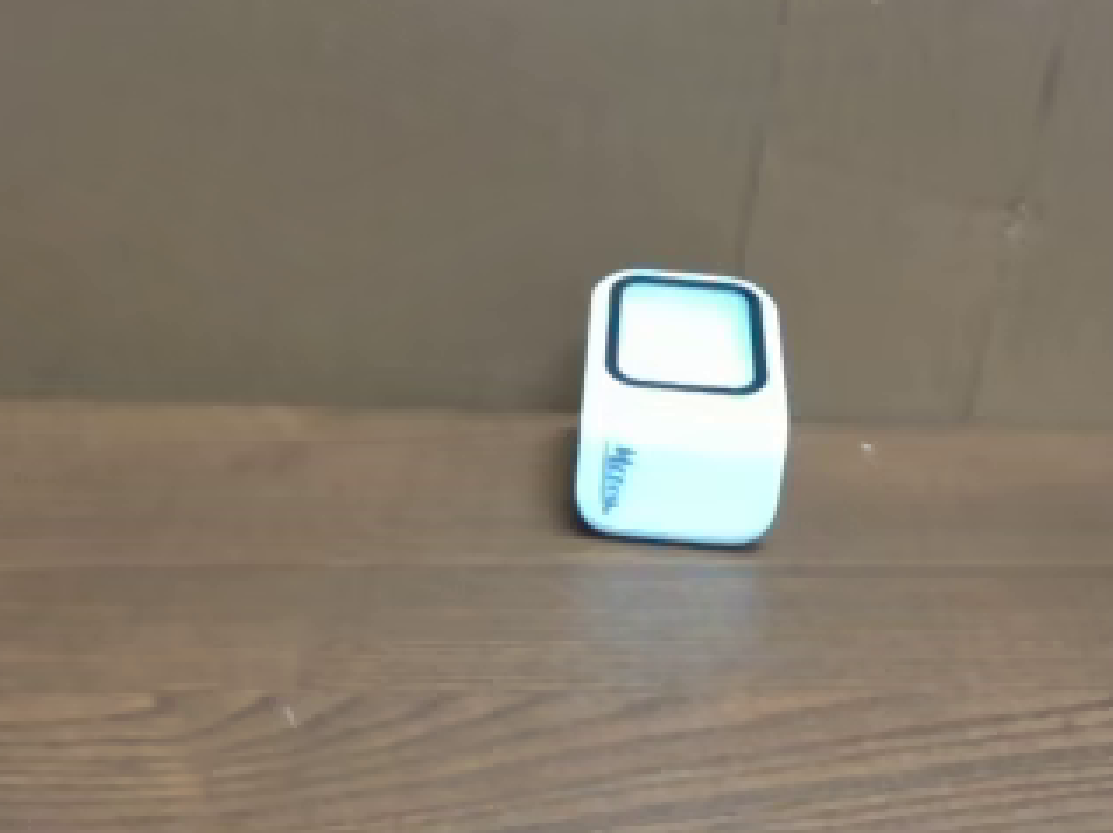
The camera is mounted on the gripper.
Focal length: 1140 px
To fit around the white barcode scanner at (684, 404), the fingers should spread 8.6 centimeters.
